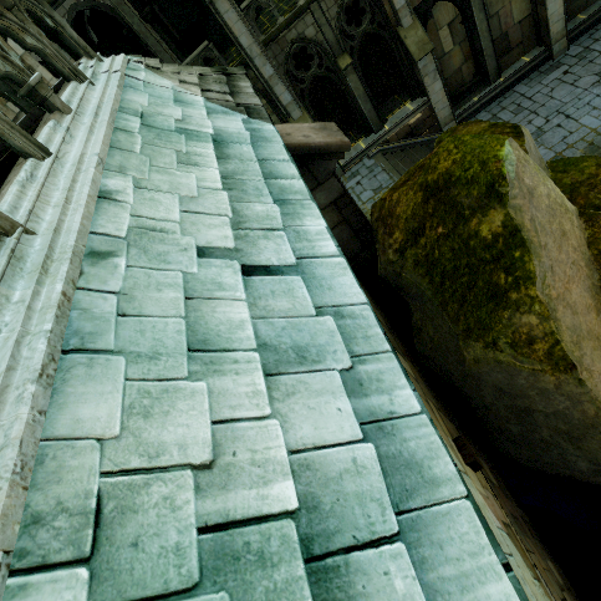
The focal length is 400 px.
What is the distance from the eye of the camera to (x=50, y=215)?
101 inches

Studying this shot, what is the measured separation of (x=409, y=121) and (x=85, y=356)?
2132 centimetres

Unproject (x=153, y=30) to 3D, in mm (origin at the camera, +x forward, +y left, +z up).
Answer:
(16719, 5716, 10579)

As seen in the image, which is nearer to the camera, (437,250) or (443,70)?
(437,250)

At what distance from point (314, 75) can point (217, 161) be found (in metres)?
17.3

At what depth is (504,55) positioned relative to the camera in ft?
65.1

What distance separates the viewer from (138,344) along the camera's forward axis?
1949mm

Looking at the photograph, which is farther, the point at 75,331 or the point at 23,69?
the point at 23,69

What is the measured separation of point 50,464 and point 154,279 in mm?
1169

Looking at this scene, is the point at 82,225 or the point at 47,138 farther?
the point at 47,138

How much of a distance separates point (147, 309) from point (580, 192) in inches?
253

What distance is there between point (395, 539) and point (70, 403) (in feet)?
4.52

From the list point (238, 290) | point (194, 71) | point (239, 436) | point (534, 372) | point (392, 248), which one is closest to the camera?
point (239, 436)

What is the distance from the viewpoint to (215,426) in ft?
5.66

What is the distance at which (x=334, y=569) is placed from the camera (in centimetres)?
138

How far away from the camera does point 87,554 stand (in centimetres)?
124

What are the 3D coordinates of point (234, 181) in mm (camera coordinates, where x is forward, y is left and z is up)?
(3662, 576, 1055)

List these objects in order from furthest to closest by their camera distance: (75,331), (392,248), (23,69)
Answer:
(392,248), (23,69), (75,331)

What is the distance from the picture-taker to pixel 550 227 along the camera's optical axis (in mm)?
4265

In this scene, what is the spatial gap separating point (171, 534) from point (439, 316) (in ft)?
13.8

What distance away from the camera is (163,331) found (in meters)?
2.06

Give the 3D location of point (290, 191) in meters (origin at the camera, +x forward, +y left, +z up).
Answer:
(3.71, 0.08, 0.99)

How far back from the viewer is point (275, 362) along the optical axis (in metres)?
2.09
